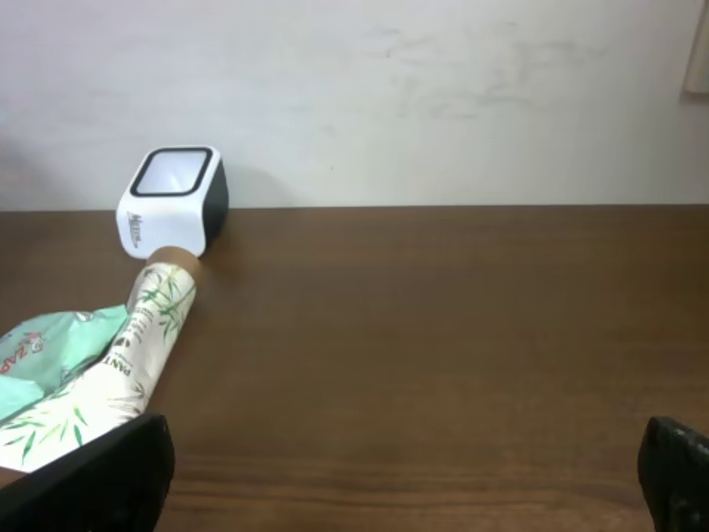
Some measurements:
1. Can you tell how far the pale green packet at pixel (x=58, y=342) is from the camera? Answer in a sentence.
Its depth is about 33.5 centimetres.
2. Compute the lateral displacement of the pale green packet at pixel (x=58, y=342) from the center of the fingertips. Reply in plain English.
24.5 centimetres to the left to line up with the pale green packet at pixel (x=58, y=342).
3. Along the approach vector, what's the offset from the TCP to the bamboo-print tube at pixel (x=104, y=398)? Answer in a sentence.
That'd be 15.6 centimetres.
4. How much lateral travel brings the tool tip in line with the bamboo-print tube? Answer in a sentence.
It's 18.3 centimetres to the left.
